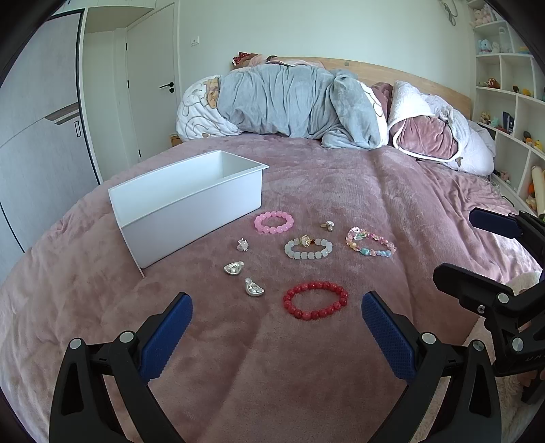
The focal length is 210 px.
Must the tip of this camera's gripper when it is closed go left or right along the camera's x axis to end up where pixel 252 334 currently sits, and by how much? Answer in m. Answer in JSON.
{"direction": "left", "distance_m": 0.025}

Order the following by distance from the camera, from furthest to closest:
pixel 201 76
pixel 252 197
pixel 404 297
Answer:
pixel 201 76 > pixel 252 197 > pixel 404 297

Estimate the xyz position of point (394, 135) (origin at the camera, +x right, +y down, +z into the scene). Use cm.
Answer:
(56.7, -46.9, 78.9)

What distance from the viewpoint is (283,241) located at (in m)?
0.347

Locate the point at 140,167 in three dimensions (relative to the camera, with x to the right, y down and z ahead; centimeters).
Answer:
(-48.7, -24.8, 62.1)

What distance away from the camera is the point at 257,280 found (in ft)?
0.932

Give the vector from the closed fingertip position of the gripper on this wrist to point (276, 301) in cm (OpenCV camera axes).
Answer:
(0.2, 4.8, 12.3)

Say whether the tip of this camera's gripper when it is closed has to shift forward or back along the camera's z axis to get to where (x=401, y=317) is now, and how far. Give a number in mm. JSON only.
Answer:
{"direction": "back", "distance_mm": 52}

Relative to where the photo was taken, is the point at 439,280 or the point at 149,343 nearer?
the point at 149,343

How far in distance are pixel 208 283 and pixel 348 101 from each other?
85.1cm

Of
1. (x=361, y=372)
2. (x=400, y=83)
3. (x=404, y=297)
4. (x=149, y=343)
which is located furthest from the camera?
(x=400, y=83)

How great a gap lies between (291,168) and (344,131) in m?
0.358

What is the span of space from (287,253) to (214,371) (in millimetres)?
200

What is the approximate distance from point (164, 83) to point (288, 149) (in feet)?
5.858

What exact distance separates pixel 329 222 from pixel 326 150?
54.9cm

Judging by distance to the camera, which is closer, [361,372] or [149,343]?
[149,343]

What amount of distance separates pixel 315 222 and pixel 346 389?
28.5cm

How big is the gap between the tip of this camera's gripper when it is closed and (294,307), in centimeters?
12.0

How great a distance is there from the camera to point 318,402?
14.8 centimetres

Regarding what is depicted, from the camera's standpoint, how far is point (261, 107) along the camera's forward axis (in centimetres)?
88.3

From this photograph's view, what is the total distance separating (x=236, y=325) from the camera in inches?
8.94

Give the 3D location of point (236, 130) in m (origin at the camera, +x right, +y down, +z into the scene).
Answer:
(-0.205, -0.561, 1.009)

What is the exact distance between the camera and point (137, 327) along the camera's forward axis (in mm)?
211

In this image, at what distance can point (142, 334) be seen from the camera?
2.58 inches

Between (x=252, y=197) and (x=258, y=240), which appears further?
(x=252, y=197)

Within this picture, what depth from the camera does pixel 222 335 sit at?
0.217 meters

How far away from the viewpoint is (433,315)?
0.671 ft
